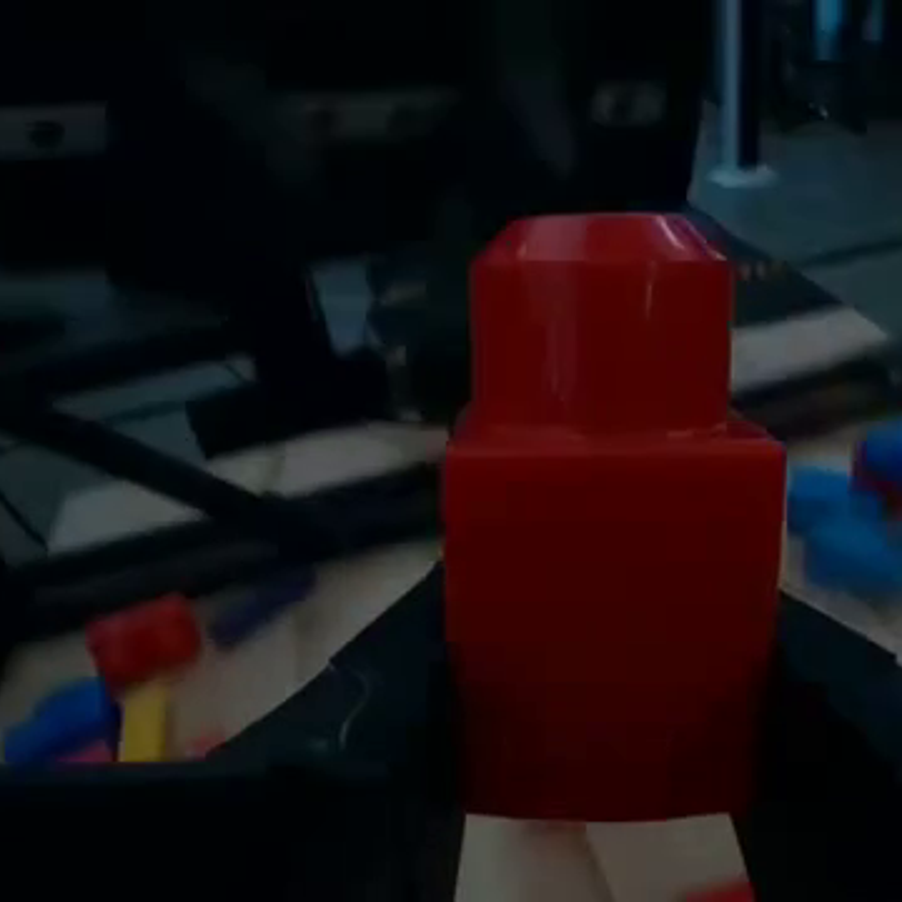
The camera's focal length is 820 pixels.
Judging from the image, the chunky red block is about 0.060 metres long.
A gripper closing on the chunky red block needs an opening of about 0.031 metres.
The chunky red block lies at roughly 0.075 metres from the camera.
